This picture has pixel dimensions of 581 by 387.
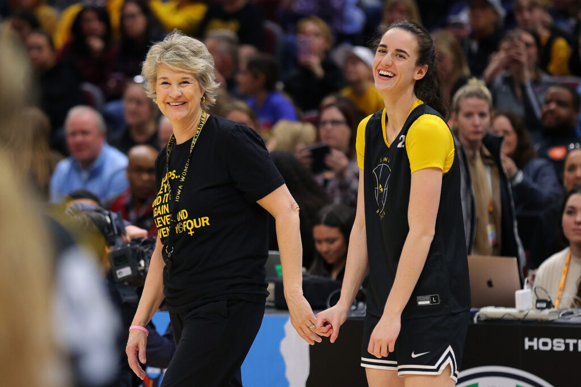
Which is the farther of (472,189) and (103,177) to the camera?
(103,177)

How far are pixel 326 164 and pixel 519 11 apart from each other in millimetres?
4741

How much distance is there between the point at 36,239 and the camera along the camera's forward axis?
7.28 ft

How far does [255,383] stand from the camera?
8664 millimetres

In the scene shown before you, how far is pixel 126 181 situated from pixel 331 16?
601cm

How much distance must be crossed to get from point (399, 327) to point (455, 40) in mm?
9842

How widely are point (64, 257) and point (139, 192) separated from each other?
1094cm

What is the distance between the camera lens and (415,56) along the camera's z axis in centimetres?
608

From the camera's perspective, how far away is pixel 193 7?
20953 mm

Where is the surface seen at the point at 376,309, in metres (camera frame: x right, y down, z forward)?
(0.31, 0.42, 6.04)

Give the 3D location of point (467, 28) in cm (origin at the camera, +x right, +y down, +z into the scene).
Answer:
(189, -177, 1775)

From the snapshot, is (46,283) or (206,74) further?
(206,74)

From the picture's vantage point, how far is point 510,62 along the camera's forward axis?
49.4 ft

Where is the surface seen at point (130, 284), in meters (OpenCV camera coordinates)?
(-0.82, 0.47, 8.52)

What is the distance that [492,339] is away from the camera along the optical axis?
7.96 metres

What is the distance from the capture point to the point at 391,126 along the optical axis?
608 cm

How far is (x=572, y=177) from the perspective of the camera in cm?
1154

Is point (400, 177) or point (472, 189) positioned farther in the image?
point (472, 189)

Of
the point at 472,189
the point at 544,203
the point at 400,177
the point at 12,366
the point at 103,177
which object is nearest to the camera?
the point at 12,366

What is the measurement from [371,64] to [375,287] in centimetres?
1088

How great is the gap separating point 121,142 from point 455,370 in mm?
11565

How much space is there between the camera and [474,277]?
8781 mm

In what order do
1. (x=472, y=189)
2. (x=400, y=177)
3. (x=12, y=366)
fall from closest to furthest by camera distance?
(x=12, y=366), (x=400, y=177), (x=472, y=189)
